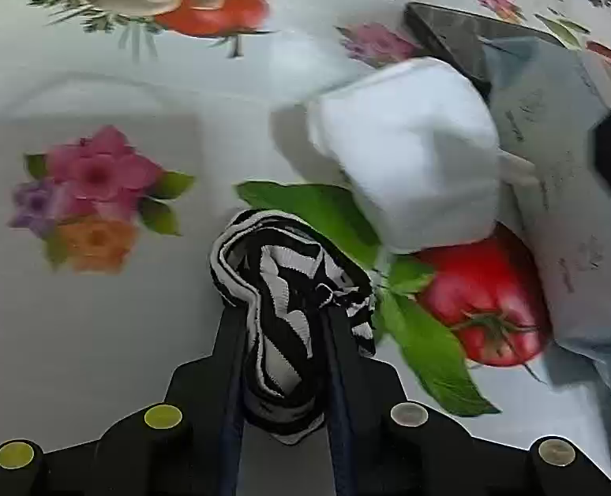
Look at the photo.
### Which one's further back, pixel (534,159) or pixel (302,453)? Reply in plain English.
Pixel (534,159) is the farther one.

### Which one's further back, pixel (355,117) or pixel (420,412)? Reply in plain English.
Pixel (355,117) is the farther one.

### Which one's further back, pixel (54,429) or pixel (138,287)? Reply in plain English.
Pixel (138,287) is the farther one.

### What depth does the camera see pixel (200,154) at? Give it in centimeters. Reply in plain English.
About 16.6 cm.

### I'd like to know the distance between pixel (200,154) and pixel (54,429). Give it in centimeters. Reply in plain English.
Around 10.4 cm, point to point.

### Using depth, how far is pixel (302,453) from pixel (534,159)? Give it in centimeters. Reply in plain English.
About 14.2 cm, straight-line.

